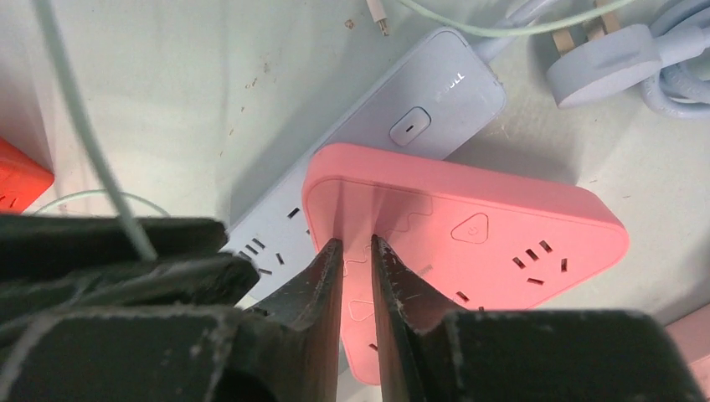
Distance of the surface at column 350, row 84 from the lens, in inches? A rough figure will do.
7 inches.
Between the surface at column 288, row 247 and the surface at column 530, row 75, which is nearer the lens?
The surface at column 530, row 75.
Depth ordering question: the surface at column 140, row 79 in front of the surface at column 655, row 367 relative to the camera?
Nope.
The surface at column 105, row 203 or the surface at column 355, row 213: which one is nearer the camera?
The surface at column 355, row 213.
